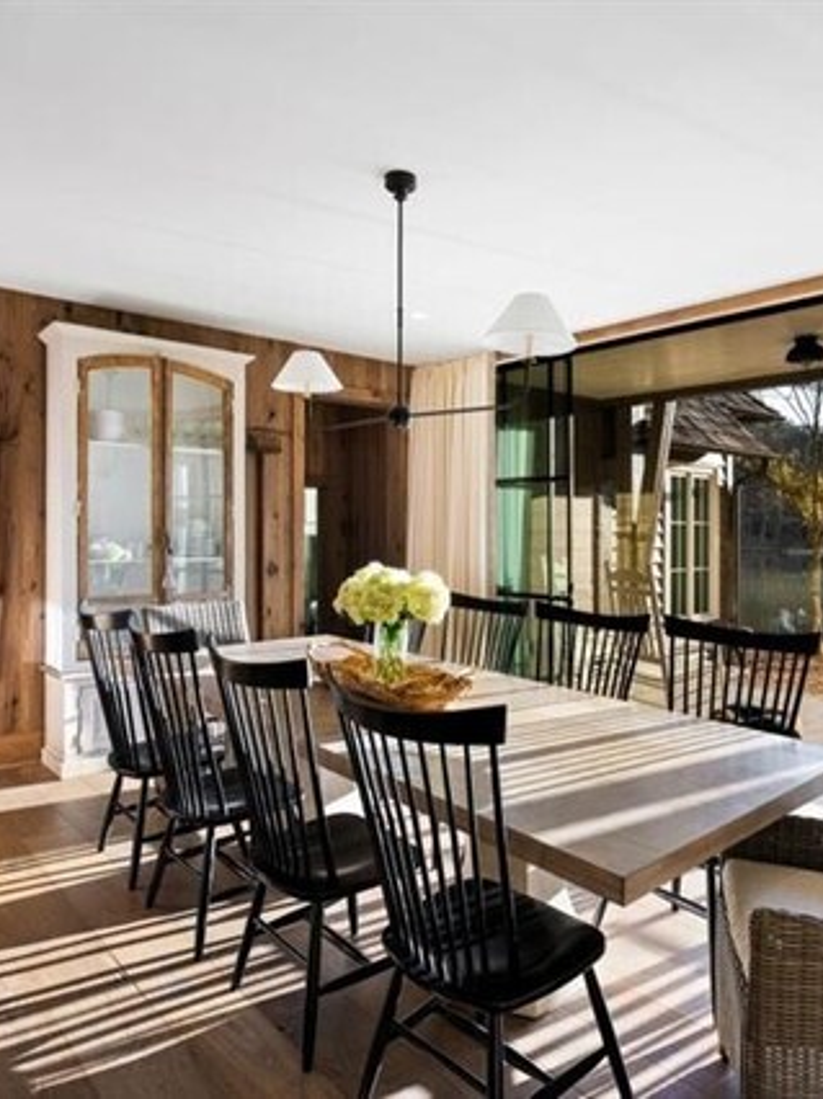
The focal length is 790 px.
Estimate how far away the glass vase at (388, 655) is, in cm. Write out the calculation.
Opposite edges: (391, 620), (390, 683)
Physical span ≈ 20.2 cm
Apparent span = √((391 - 390)² + (683 - 620)²) = 63 px
Depth = focal length × physical span / apparent span = 790 × 20.2 / 63 = 253.3 cm
